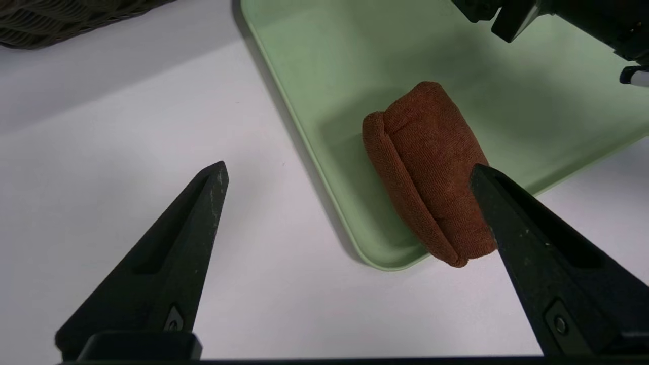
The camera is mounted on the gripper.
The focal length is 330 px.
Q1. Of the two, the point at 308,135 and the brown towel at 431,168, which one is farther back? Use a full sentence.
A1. Comparing how far the point at 308,135 and the brown towel at 431,168 are from the camera, the farther is the point at 308,135.

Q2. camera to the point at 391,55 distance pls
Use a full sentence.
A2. Seen from the camera, the point at 391,55 lies at a depth of 28.5 centimetres.

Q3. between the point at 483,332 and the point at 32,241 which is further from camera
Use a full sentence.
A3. Between the point at 483,332 and the point at 32,241, the one lying at greater depth is the point at 483,332.

